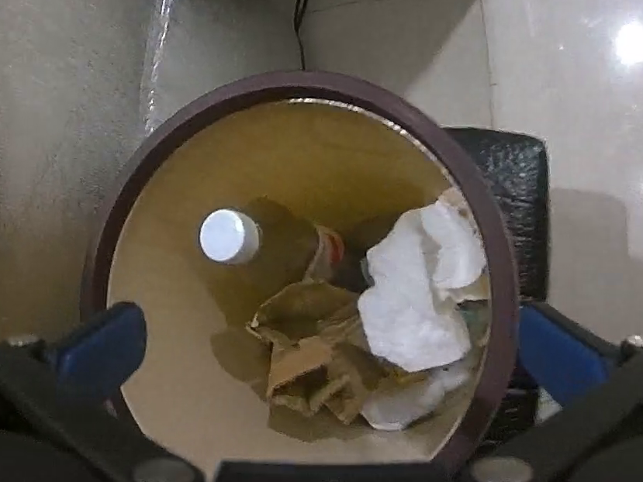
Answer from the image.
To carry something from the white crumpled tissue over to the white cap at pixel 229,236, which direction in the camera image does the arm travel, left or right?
left
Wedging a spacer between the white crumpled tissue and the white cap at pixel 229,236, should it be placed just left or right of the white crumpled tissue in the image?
left
